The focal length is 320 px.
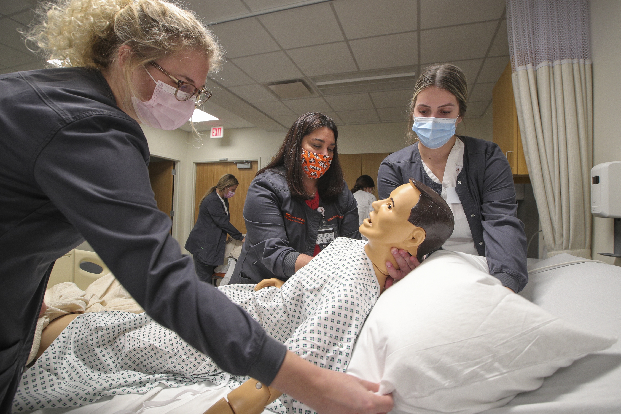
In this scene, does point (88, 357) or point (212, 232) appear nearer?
point (88, 357)

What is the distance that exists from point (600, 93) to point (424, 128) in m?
1.31

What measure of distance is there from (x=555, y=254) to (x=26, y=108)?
7.92 feet

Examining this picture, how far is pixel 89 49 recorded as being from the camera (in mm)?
750

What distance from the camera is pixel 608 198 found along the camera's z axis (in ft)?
5.10

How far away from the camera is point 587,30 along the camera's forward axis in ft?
6.29

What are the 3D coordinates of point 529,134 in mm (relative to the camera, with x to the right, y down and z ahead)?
(1451, -479, 2059)

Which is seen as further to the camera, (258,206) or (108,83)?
(258,206)

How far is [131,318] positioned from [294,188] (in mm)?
873

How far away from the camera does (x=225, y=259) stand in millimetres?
4372

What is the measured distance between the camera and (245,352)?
1.83 feet

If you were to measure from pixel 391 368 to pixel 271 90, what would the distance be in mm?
4268

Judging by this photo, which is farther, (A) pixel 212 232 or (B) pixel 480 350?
(A) pixel 212 232

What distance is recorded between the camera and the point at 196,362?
110 cm

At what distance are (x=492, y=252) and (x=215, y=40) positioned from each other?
3.22 meters

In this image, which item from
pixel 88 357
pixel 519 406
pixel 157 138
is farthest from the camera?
pixel 157 138

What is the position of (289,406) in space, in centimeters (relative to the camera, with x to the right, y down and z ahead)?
(-5, 50, 81)

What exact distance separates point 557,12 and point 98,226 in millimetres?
2781

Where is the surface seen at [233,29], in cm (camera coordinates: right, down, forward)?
(-73, -169, 303)

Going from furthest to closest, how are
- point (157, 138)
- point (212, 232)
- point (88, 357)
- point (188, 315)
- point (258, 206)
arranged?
point (157, 138) → point (212, 232) → point (258, 206) → point (88, 357) → point (188, 315)

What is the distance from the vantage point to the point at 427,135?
1369 mm

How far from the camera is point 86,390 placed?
961 mm

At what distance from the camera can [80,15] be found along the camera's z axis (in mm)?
763
